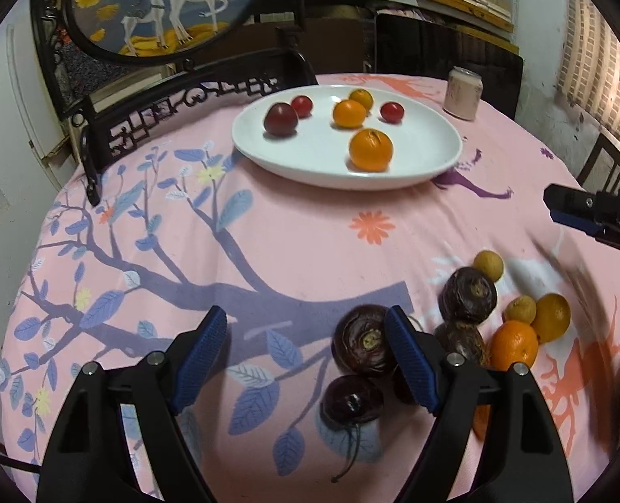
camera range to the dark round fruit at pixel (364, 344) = 12.0 cm
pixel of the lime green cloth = lime green cloth not visible
